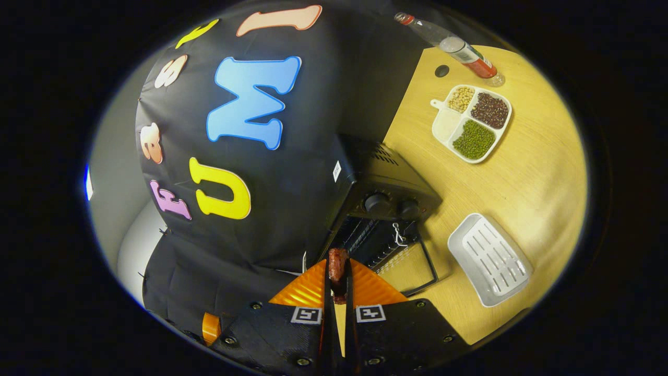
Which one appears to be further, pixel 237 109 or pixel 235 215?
pixel 235 215

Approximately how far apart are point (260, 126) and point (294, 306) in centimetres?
52.4

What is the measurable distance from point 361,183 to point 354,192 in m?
0.019

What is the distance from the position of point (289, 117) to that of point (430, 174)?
41.3 cm

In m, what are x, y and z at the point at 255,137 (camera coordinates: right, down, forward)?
(-0.251, -0.196, 0.465)

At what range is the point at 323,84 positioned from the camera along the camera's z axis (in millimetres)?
376

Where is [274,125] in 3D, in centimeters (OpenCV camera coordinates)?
(-18.3, -22.9, 44.6)

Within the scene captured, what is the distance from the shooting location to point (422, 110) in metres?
0.333

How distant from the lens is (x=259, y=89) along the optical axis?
0.364 m

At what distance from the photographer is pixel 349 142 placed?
0.345 metres

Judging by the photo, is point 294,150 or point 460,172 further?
point 294,150

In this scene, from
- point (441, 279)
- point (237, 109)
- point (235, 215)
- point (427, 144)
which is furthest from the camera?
point (235, 215)

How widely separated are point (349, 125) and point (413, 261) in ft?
1.466

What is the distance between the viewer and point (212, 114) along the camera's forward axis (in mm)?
384

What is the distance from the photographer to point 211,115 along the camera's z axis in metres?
0.386

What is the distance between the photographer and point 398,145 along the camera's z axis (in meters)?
0.432

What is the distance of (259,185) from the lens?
0.578 meters

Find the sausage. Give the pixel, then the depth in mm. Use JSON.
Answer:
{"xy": [337, 266], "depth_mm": 109}
